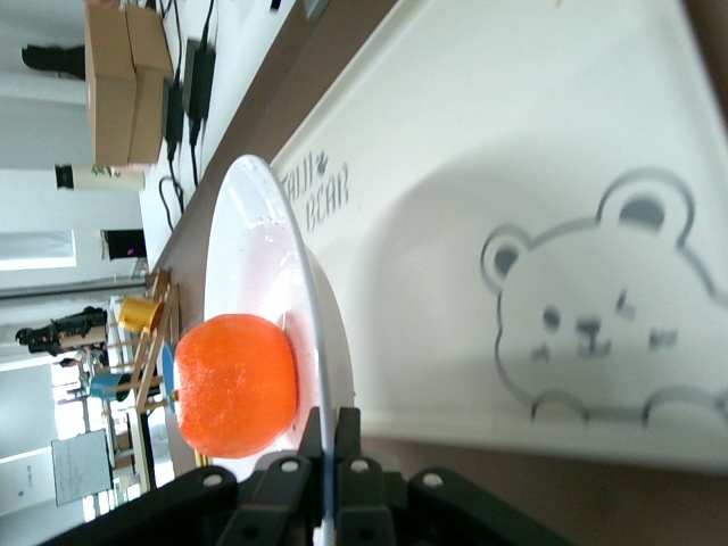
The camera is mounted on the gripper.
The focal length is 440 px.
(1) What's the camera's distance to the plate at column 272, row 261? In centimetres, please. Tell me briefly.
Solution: Somewhere near 22.6 cm.
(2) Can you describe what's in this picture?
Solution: A sideways view shows a dark gripper at a white dish holding a bright orange rounded object, beside a pale tray with a bear drawing, with a cardboard box, cables and a bright room behind.
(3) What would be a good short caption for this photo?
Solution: Gripper, dish and winking bear
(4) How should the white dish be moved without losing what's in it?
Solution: Grip it firmly by the rim and keep it level so the contents don't roll out.
